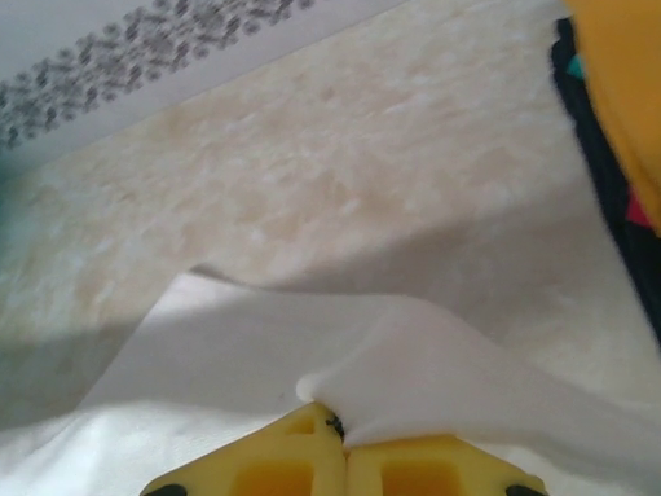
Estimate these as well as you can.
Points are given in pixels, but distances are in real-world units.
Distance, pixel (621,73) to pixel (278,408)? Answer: I get 26.3cm.
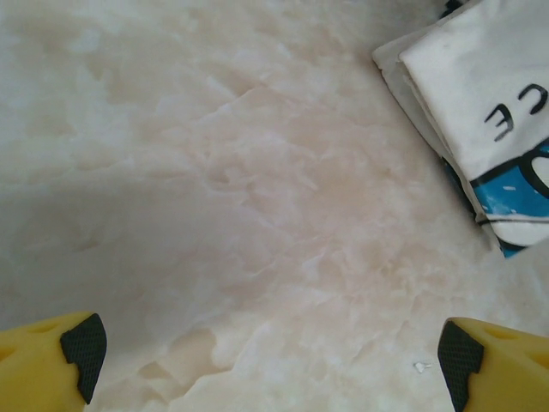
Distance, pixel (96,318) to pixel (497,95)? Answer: I get 32.7cm.
